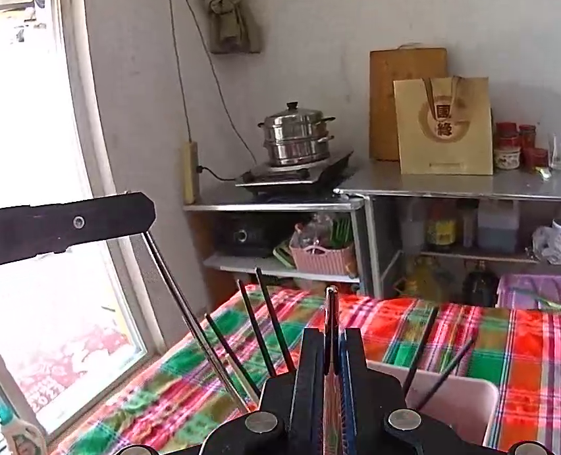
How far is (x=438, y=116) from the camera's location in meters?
1.18

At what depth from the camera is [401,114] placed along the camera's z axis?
1.23 m

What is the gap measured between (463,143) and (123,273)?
1.28 metres

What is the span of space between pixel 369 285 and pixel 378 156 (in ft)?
1.75

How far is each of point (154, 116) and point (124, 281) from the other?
0.62 m

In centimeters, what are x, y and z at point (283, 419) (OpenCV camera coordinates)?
(0.0, 4.2, 8.2)

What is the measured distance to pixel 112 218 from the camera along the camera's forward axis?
6.61 inches

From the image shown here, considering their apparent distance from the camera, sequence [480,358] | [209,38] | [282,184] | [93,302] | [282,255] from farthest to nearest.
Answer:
[93,302]
[209,38]
[282,255]
[282,184]
[480,358]

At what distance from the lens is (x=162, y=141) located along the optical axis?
57.71 inches

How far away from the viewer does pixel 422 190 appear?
1.14 m

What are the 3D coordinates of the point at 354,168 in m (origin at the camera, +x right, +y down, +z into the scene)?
(0.289, -0.233, 1.569)

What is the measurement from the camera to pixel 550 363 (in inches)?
15.92

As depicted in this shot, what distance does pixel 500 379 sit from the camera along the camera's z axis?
1.343 ft

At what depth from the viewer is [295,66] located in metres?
1.65

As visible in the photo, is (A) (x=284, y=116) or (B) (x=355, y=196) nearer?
(B) (x=355, y=196)

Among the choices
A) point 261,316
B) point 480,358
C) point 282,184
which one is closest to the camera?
point 480,358

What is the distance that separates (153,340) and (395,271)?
1010 millimetres

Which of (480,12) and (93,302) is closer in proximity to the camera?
(480,12)

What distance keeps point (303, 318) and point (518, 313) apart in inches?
13.26

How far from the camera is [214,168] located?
169.6 centimetres

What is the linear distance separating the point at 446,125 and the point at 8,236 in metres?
1.27

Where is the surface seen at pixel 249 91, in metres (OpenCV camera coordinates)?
(-0.150, -0.626, 1.792)

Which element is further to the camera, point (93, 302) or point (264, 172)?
point (93, 302)
